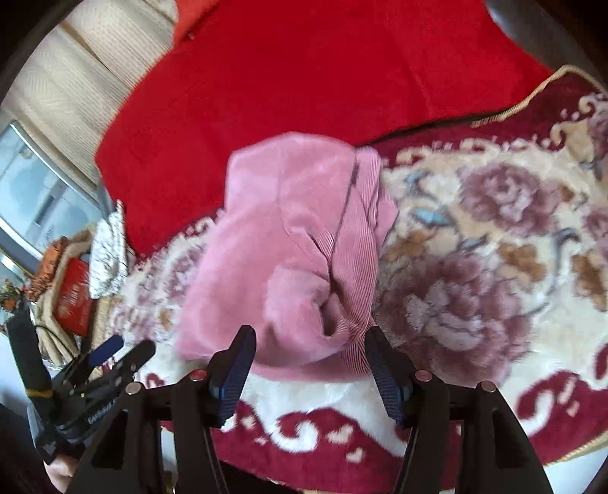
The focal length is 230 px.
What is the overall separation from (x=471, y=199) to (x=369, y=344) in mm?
213

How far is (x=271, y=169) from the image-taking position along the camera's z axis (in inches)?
9.34

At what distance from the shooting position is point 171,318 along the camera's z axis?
0.358 m

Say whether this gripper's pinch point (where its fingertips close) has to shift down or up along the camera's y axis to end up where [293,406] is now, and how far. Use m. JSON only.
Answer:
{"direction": "down", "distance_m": 0.092}

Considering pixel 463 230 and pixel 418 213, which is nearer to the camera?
pixel 463 230

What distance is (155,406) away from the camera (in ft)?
0.191

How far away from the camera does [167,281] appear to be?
41.5cm

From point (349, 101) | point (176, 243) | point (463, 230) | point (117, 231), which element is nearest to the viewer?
point (463, 230)

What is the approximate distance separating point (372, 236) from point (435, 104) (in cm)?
32.1

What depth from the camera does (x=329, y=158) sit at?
205 millimetres

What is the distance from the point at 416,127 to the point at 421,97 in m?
0.059

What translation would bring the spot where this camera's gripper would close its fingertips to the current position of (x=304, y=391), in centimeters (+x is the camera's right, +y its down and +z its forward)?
(-0.5, 7.6, 6.2)

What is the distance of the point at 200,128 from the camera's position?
0.446m

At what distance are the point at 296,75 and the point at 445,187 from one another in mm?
349

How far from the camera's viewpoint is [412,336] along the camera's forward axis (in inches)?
6.77

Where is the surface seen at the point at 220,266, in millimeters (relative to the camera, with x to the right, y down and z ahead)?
(-79, -1, 200)

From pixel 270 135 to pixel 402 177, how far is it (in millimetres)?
289

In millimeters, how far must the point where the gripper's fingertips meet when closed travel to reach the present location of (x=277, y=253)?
82

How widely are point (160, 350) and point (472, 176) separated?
0.536 meters

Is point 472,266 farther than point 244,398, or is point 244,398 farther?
point 244,398

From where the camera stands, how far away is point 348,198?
0.194 meters

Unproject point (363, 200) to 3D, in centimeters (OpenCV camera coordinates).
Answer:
(5.0, -6.2, 20.5)

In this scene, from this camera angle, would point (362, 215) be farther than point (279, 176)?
No

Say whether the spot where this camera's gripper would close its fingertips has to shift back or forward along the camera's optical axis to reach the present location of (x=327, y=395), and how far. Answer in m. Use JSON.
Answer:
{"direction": "forward", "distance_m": 0.052}

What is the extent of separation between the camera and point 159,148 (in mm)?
498

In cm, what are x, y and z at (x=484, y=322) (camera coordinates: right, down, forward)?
(14.3, 4.4, 14.6)

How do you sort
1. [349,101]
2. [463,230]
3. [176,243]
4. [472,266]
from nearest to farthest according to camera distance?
[472,266] → [463,230] → [349,101] → [176,243]
